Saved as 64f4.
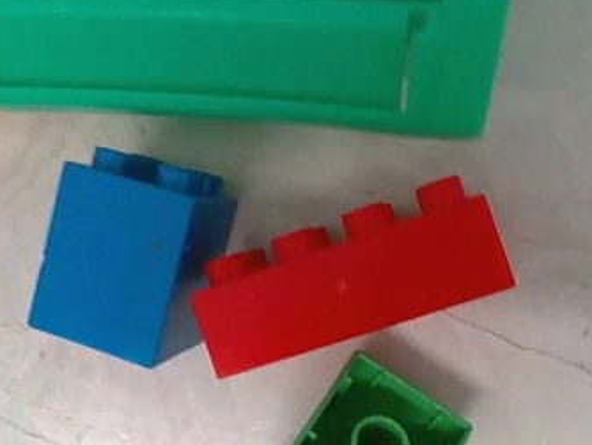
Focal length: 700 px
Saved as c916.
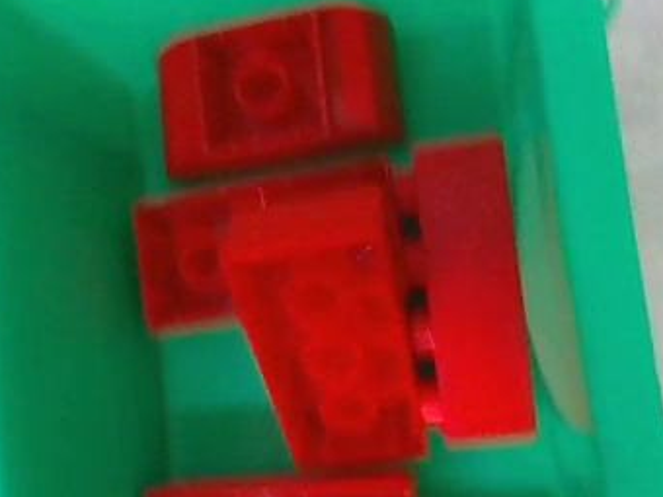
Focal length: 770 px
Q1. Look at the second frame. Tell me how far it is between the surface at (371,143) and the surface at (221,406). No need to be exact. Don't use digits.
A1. Seventy-nine millimetres

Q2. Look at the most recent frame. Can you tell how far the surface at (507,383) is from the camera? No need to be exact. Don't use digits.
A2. One hundred fifty-eight millimetres

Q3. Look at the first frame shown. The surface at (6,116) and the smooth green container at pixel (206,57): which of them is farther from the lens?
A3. The surface at (6,116)

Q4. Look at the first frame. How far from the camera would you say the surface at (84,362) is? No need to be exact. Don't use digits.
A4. One hundred eighty-five millimetres

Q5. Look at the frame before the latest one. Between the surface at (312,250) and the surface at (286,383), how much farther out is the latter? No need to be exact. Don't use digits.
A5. Thirty-two millimetres

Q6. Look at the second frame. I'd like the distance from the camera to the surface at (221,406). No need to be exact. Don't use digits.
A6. Two hundred two millimetres

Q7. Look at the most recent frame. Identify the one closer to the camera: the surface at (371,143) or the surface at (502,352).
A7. The surface at (502,352)

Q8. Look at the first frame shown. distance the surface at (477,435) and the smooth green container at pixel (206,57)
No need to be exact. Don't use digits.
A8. One hundred six millimetres

